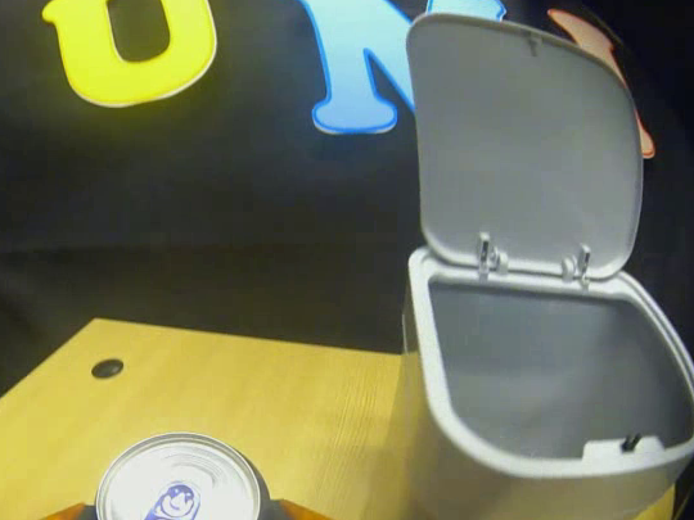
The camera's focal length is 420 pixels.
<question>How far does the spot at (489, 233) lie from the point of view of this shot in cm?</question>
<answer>Depth: 29.0 centimeters.</answer>
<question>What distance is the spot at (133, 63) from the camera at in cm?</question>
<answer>Estimated at 49.5 centimeters.</answer>
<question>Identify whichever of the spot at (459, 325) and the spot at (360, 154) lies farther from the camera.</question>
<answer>The spot at (360, 154), by depth.</answer>
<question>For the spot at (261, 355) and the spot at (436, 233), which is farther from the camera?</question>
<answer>I'd go with the spot at (261, 355).</answer>
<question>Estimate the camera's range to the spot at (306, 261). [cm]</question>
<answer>Close to 61.0 centimeters.</answer>
